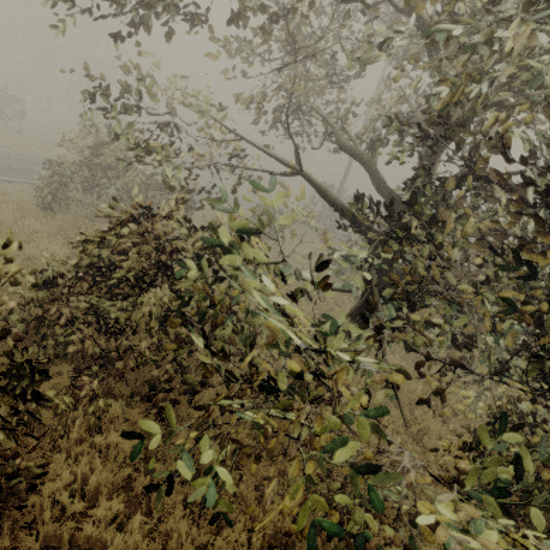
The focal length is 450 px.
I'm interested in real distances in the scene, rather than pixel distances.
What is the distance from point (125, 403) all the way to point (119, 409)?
365 mm

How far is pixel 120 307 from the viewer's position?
17.9 feet

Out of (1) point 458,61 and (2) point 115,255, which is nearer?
(1) point 458,61

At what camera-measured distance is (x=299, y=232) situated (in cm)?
2771

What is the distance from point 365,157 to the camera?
7656 millimetres

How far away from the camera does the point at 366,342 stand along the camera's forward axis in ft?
15.0

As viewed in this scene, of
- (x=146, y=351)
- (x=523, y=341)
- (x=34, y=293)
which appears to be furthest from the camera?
(x=34, y=293)

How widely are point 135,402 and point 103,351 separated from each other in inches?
39.2

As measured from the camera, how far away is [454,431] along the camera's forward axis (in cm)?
919

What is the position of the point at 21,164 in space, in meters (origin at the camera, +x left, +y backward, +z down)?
(11.53, -19.69, -5.06)

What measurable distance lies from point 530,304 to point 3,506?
4.69 m

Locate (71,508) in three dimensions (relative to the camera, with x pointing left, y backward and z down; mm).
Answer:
(1966, -4435, 2219)

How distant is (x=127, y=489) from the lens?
5.39 metres

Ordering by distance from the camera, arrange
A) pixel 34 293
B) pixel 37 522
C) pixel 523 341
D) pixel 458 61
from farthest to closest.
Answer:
1. pixel 34 293
2. pixel 37 522
3. pixel 523 341
4. pixel 458 61

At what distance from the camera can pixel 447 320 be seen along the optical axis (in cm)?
473

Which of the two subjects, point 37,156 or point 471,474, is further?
point 37,156

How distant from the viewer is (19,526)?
4204 millimetres

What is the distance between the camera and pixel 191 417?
6.50 meters

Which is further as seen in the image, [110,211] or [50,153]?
[50,153]

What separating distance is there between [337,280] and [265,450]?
1083cm

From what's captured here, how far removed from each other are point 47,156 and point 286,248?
641 inches

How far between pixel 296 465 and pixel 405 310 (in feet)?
8.46

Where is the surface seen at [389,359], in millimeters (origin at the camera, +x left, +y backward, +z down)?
(-2590, -10665, 1887)
